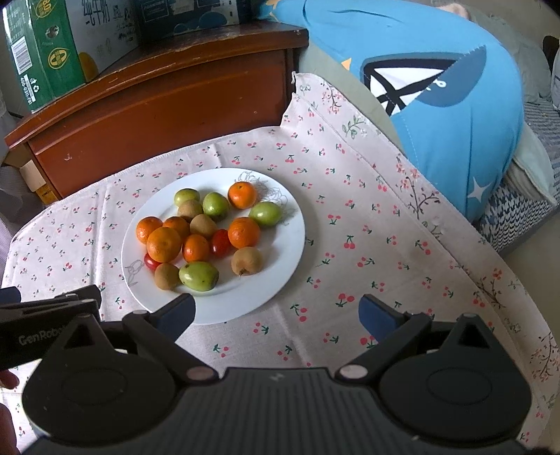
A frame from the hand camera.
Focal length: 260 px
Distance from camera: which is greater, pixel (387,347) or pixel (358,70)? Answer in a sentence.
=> From the camera's viewpoint, the farther of pixel (387,347) and pixel (358,70) is pixel (358,70).
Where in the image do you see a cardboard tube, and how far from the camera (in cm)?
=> I can't answer that: there isn't a cardboard tube in the photo.
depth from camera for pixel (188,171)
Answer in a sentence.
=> The distance between the lens and pixel (188,171) is 35.7 cm.
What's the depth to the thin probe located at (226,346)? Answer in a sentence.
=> I can't see the thin probe here.
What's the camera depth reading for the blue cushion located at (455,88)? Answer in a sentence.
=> The range from the camera to the blue cushion located at (455,88) is 13.3 cm.
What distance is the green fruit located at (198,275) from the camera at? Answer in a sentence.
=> The distance between the camera and the green fruit located at (198,275) comes out to 22.3 cm.
